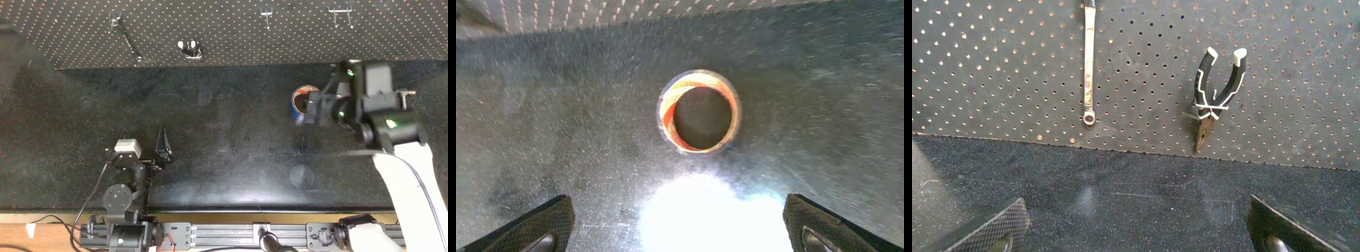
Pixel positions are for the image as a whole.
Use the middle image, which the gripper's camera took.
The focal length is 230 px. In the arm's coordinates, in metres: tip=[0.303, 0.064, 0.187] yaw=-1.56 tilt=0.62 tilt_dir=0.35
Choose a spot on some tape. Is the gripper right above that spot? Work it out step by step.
Tape: pixel (665, 120)
Where the gripper would land: (715, 166)
Gap right in the picture ≈ -0.053 m
Gap up in the picture ≈ 0.053 m
Picture right, in the arm's axes = (cos(yaw), sin(yaw)) = (cos(-1.56), sin(-1.56)) = (0.011, -1.000)
Picture up, in the arm's axes = (-sin(yaw), cos(yaw)) = (1.000, 0.011)
Move = gap right * picture right + gap up * picture up = -0.053 * (0.011, -1.000) + 0.053 * (1.000, 0.011) = (0.052, 0.054) m
Target = tip + move = (0.303, 0.064) + (0.052, 0.054) = (0.355, 0.118) m
Length of the move = sqrt(0.052^2 + 0.054^2) = 0.075 m
Lined up (within 0.02 m)? 0.075 >= 0.02, so no
